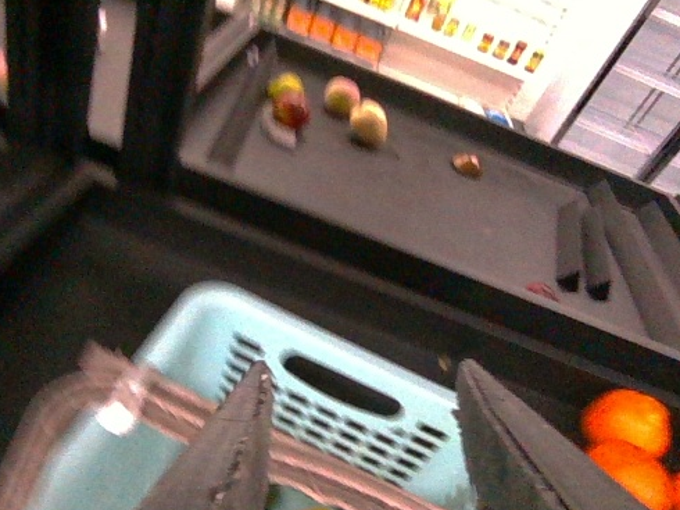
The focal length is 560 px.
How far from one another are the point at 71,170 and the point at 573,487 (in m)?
0.74

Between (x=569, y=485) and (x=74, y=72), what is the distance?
72.0cm

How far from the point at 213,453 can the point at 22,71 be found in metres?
0.70

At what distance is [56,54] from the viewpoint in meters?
0.63

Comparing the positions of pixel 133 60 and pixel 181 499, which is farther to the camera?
pixel 133 60

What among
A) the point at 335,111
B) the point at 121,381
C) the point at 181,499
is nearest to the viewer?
the point at 181,499

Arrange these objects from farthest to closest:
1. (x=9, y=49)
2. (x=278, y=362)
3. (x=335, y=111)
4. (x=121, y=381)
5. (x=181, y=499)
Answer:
(x=335, y=111) → (x=9, y=49) → (x=278, y=362) → (x=121, y=381) → (x=181, y=499)

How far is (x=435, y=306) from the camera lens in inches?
30.13

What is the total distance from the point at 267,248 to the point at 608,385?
53.1 centimetres

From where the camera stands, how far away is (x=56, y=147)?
2.281 feet

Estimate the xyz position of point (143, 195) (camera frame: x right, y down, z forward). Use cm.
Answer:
(-25.5, -8.1, 70.1)

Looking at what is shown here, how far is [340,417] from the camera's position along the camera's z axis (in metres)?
0.47

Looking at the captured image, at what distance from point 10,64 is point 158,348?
473mm

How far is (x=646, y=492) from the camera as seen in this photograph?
0.64m

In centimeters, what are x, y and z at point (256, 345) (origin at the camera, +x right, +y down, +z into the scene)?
(-6.8, 7.2, 44.7)

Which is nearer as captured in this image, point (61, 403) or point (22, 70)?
point (61, 403)

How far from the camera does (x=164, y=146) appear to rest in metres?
0.70

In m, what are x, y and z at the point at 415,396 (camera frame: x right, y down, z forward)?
(0.062, 0.113, 0.446)

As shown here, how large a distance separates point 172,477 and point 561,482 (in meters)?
0.05

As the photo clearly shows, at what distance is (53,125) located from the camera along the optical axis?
678 millimetres

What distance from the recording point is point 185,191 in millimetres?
767

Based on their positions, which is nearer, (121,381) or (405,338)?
(121,381)

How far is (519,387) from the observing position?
2.634 feet
